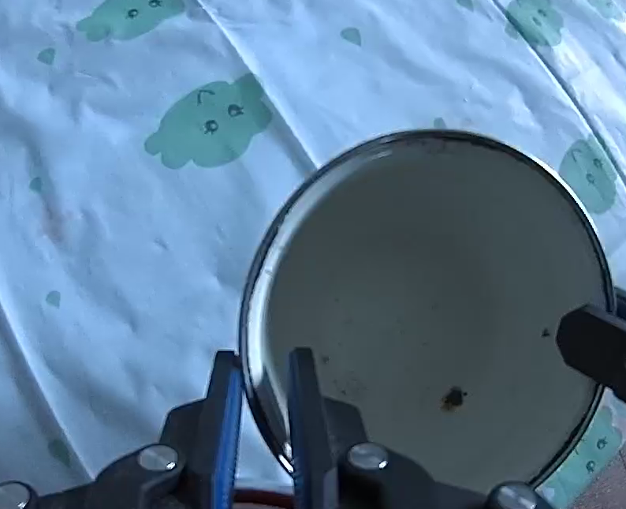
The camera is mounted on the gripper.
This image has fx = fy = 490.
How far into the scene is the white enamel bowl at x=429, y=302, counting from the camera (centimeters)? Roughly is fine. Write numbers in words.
fifteen centimetres
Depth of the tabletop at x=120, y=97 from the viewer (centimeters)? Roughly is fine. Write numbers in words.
twenty-three centimetres
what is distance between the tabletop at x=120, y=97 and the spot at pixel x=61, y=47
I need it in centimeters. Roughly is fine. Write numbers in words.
six centimetres
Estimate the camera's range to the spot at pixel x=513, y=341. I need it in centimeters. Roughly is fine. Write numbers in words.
fifteen centimetres
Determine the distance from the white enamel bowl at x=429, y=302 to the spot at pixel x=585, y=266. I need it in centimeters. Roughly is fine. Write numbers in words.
five centimetres
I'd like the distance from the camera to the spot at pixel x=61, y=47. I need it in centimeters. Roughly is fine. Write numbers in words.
twenty-three centimetres
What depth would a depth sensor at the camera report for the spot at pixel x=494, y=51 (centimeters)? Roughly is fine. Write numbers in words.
twenty-seven centimetres
